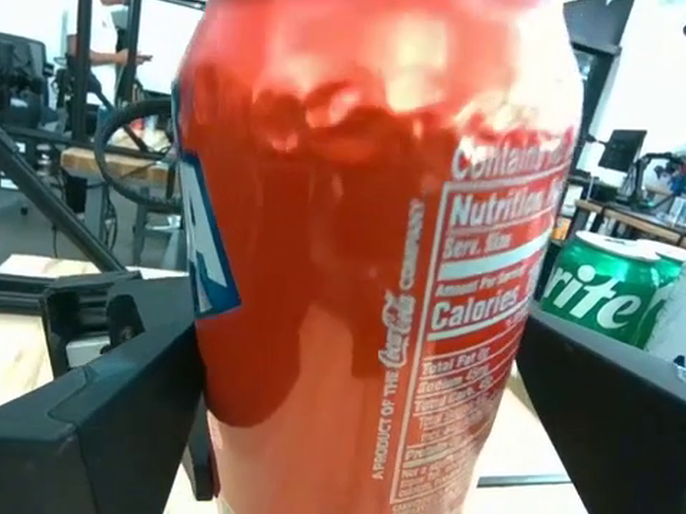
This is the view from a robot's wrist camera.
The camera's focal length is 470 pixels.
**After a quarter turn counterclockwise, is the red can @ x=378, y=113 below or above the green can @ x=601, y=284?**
below

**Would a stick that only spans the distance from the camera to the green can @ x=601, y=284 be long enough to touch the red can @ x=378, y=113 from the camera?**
yes

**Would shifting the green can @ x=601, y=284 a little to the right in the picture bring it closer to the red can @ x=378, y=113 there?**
no

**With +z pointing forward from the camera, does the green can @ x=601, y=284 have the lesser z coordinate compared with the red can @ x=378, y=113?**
no

